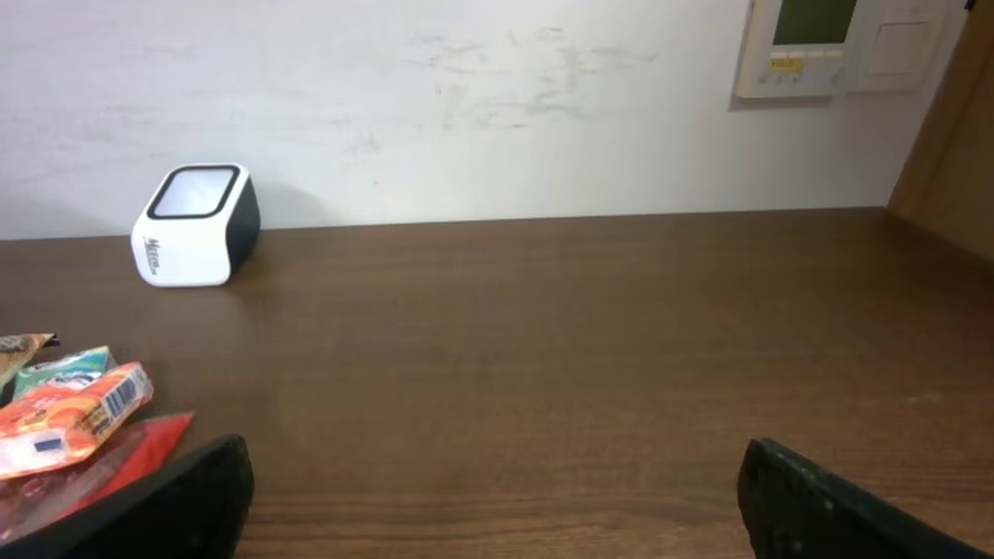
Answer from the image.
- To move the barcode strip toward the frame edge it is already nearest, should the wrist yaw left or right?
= right
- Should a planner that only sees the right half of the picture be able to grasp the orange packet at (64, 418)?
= no
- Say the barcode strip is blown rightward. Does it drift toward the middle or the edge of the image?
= the middle
